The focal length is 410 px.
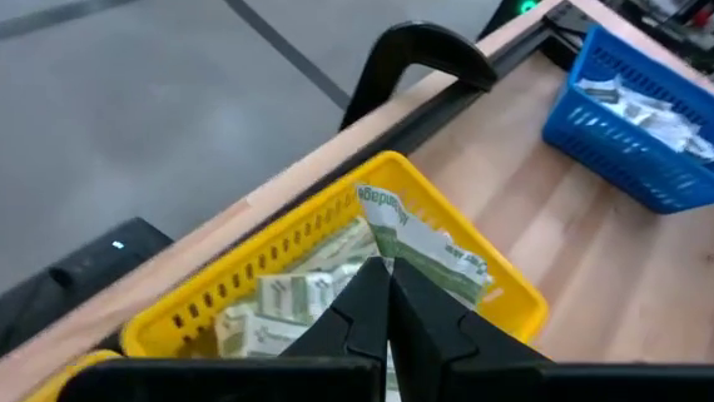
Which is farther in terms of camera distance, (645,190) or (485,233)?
(645,190)

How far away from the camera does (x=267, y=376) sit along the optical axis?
1.33 inches

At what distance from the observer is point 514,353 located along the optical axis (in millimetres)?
60

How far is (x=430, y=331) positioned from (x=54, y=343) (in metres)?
0.19

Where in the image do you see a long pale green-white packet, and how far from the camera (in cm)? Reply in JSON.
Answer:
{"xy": [429, 251], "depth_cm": 11.4}

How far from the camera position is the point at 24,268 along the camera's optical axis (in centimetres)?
91.6

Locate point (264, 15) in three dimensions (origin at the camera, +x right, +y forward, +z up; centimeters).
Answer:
(-36.6, 161.8, 73.5)

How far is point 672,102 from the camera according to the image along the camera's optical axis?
366 mm

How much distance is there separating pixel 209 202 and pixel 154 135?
0.28 metres

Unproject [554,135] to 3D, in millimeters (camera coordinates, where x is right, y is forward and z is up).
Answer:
(165, 342, 54)

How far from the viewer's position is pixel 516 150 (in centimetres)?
33.5

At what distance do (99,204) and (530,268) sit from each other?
3.620 feet

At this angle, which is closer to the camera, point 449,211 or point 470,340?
point 470,340

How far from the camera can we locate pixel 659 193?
32.8cm

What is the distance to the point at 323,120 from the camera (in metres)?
1.42

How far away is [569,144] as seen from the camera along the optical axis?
34.0cm

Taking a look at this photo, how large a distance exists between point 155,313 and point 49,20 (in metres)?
1.62

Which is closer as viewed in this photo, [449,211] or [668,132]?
[449,211]
